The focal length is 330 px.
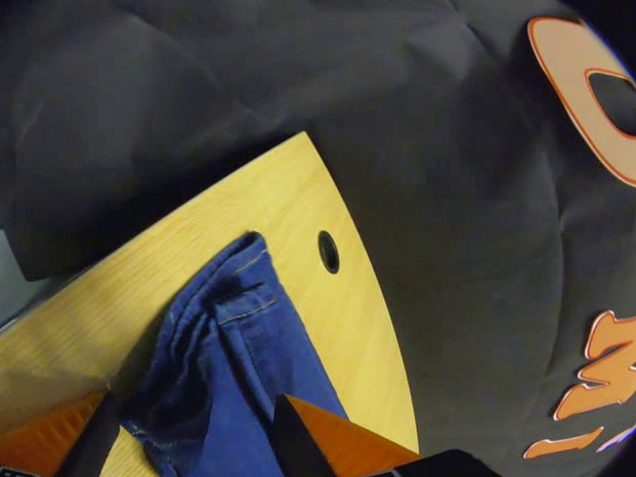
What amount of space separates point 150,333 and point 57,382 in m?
0.06

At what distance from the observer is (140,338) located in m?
0.13

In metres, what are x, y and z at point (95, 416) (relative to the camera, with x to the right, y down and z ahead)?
(-0.077, 0.077, 0.084)

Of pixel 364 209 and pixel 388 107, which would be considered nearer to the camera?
pixel 388 107

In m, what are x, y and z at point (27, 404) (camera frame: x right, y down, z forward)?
(-0.100, 0.071, 0.069)

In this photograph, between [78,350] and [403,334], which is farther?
[403,334]

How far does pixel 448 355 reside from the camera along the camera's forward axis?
1.908 ft

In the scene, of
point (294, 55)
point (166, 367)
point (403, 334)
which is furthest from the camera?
point (403, 334)

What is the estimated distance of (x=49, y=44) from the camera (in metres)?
0.21

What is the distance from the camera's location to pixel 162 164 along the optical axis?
437mm

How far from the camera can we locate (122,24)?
250 mm

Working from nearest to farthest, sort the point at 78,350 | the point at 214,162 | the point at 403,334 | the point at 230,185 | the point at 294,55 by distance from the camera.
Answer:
the point at 78,350, the point at 230,185, the point at 294,55, the point at 214,162, the point at 403,334

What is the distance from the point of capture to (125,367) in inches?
4.59

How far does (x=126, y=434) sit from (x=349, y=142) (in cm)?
41.4

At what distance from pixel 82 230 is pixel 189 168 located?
264 mm

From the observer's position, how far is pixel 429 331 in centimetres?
56.7

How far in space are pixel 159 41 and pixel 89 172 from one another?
0.840ft

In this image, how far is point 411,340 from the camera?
59.9cm

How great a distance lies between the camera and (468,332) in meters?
0.53

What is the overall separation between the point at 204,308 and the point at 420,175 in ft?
1.13

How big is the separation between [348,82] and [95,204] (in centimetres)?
44.7

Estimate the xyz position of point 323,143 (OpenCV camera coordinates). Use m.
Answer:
(0.014, -0.143, 0.429)
